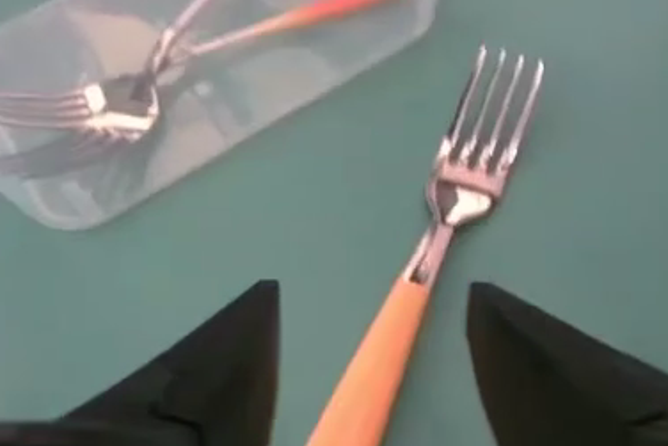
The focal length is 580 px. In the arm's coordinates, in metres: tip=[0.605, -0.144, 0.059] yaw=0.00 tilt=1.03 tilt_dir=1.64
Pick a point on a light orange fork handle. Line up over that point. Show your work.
Light orange fork handle: at (372, 391)
Going straight down, the gripper lands at: (385, 388)
Gap right in the picture ≈ -0.003 m
Gap up in the picture ≈ 0.000 m
Picture right, in the arm's axes = (cos(yaw), sin(yaw)) = (cos(0.00), sin(0.00)) = (1.000, 0.000)
Picture up, in the arm's axes = (-sin(yaw), cos(yaw)) = (0.000, 1.000)
Move = gap right × picture right + gap up × picture up = -0.003 × (1.000, 0.000) + 0.000 × (0.000, 1.000) = (-0.003, 0.000) m
Target = tip + move = (0.605, -0.144) + (-0.003, 0.000) = (0.602, -0.144) m
Length of the move = √((-0.003)² + 0.000²) = 0.003 m
Lined up before the move (within 0.02 m)? 0.003 < 0.02, so yes
